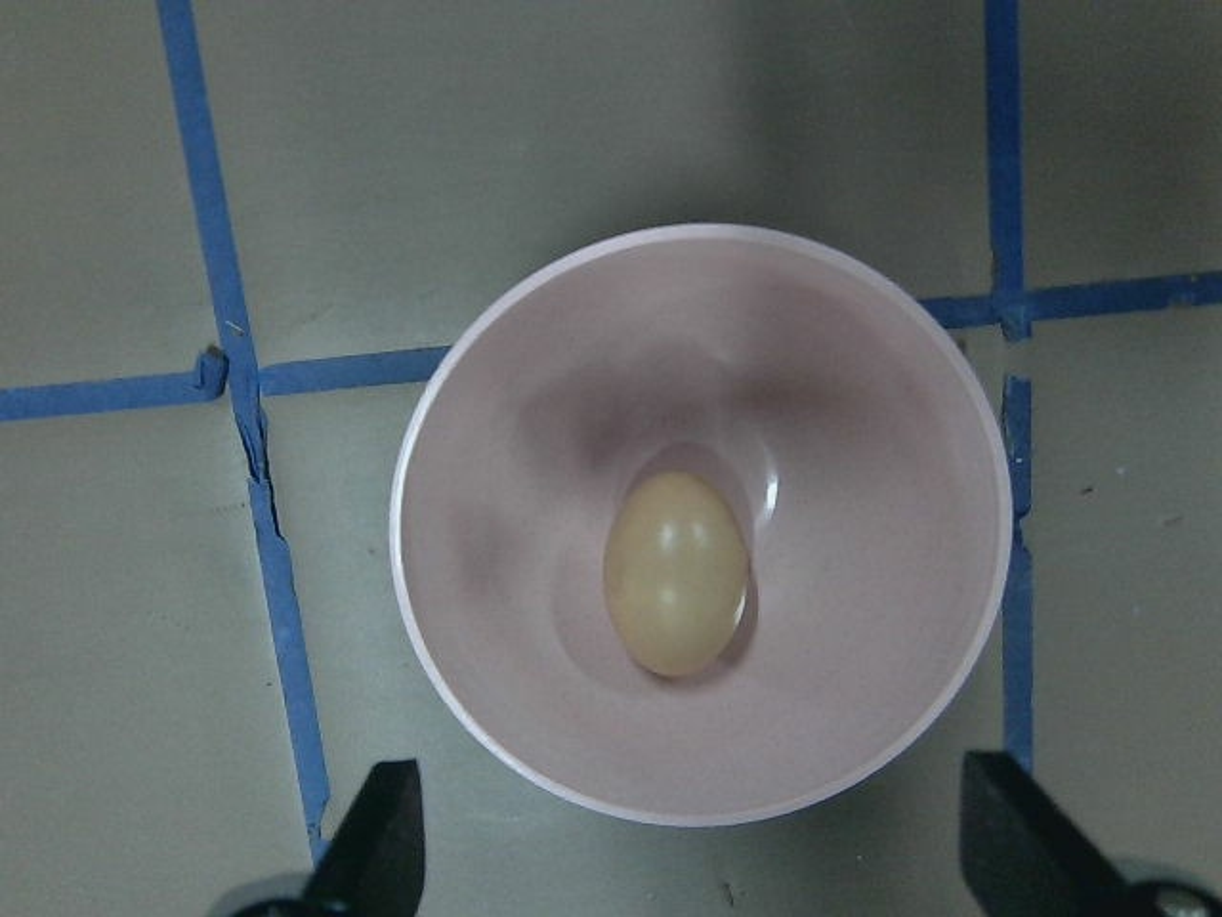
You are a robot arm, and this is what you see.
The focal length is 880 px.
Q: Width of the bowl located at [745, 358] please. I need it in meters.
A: about 0.151 m
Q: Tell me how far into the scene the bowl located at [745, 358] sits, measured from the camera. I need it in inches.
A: about 10.3 in
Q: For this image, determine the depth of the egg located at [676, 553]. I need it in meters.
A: about 0.248 m
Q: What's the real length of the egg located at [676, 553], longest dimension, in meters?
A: about 0.058 m
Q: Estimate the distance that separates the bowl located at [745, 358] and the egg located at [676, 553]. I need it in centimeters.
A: about 6.2 cm
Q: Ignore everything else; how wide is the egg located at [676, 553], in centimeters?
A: about 4.1 cm
